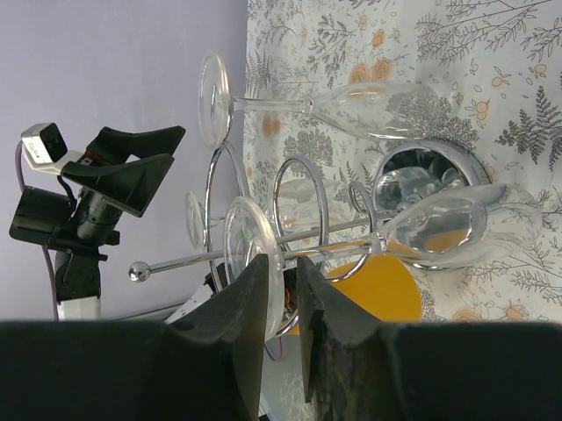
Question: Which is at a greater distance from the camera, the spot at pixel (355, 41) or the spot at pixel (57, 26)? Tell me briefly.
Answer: The spot at pixel (57, 26), by depth.

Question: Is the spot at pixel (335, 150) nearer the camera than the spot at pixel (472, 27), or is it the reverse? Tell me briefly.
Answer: That would be the spot at pixel (472, 27).

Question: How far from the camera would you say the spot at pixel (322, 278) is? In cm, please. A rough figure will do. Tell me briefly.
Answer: Depth: 11 centimeters.

